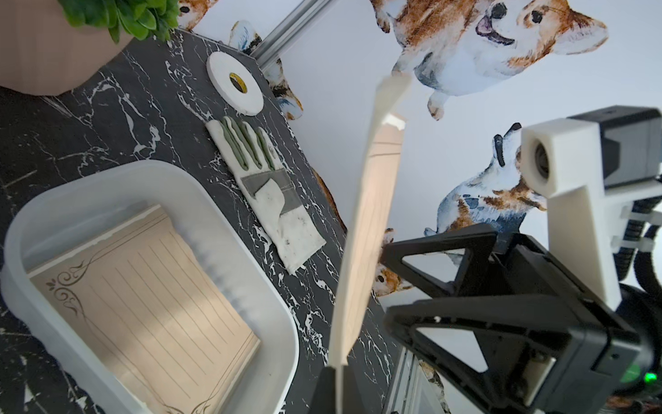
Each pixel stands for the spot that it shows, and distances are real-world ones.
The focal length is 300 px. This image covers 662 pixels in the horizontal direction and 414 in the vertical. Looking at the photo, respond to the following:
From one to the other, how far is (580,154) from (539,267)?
0.063 m

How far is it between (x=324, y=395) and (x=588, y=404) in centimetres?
12.2

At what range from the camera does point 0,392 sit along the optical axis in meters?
0.196

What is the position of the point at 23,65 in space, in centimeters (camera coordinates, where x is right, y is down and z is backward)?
(-24.6, -10.6, -24.8)

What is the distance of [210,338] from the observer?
12.20 inches

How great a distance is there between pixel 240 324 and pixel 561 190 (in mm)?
321

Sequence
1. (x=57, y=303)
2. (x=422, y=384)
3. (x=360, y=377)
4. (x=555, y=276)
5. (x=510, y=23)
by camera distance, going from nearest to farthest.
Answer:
1. (x=555, y=276)
2. (x=57, y=303)
3. (x=360, y=377)
4. (x=510, y=23)
5. (x=422, y=384)

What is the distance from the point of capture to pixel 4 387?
198 millimetres

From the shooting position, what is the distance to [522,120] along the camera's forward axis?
0.567 meters

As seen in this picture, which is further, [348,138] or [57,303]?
[348,138]

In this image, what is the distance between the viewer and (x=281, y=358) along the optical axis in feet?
1.085

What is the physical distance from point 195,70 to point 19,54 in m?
0.281

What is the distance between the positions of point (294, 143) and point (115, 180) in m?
0.457

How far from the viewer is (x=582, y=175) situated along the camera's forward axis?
5.26 inches

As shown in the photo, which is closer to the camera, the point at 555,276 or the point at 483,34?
the point at 555,276

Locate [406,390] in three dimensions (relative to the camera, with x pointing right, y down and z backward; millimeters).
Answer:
(159, 360, -623)

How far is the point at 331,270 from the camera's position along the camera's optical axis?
1.920 ft

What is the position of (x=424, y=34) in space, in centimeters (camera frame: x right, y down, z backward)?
(18.9, -32.4, -60.7)

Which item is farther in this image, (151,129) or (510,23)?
(510,23)

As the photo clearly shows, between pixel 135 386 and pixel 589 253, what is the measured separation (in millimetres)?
315

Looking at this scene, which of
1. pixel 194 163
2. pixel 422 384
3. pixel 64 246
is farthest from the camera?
pixel 422 384

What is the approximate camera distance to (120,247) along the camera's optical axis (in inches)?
11.03

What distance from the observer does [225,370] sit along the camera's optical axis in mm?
308
